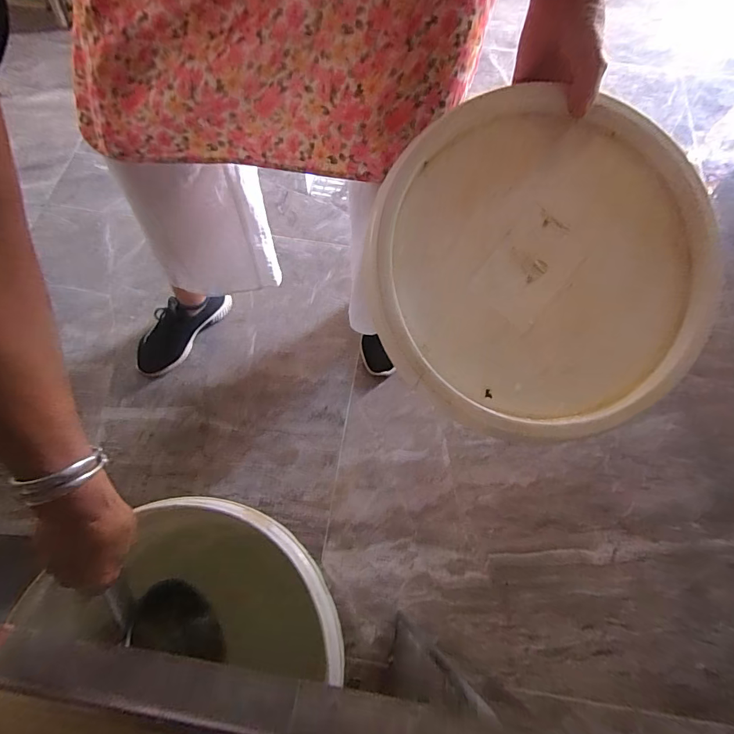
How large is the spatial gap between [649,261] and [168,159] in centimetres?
51.2

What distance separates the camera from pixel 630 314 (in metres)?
0.387

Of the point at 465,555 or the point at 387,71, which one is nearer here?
the point at 387,71

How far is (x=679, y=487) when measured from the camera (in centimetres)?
79.3

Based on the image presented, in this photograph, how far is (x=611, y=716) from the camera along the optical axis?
64.0cm

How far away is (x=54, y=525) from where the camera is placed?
11.95 inches

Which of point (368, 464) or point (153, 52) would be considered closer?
point (153, 52)

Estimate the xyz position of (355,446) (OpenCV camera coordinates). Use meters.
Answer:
(-0.023, 0.153, 0.804)

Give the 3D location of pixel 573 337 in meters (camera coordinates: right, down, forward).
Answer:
(0.186, -0.026, 0.383)

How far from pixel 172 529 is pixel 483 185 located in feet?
1.911

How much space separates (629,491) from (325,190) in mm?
931

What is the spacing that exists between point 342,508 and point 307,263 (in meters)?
0.546

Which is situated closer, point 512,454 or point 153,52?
point 153,52

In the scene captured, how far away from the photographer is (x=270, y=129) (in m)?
0.457

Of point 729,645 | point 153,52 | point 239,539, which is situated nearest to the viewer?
point 153,52

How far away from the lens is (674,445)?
816 millimetres

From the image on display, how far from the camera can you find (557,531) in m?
0.752

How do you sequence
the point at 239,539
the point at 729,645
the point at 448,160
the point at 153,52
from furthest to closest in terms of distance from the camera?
1. the point at 729,645
2. the point at 239,539
3. the point at 153,52
4. the point at 448,160

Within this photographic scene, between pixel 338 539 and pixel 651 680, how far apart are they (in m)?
0.545

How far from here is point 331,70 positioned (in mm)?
416

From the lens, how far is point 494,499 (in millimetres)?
772

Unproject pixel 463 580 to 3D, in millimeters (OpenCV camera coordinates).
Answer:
(165, 367, 716)

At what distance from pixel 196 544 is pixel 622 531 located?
726 millimetres
